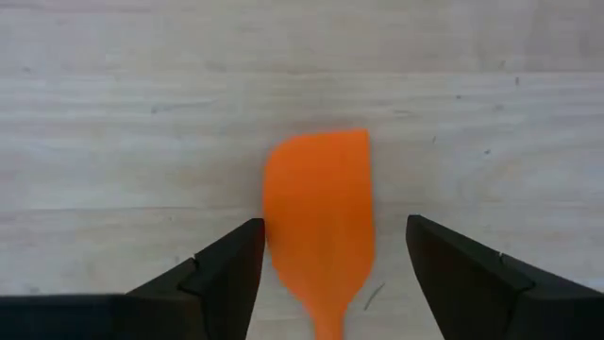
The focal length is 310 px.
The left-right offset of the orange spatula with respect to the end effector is 0.6 centimeters to the left.
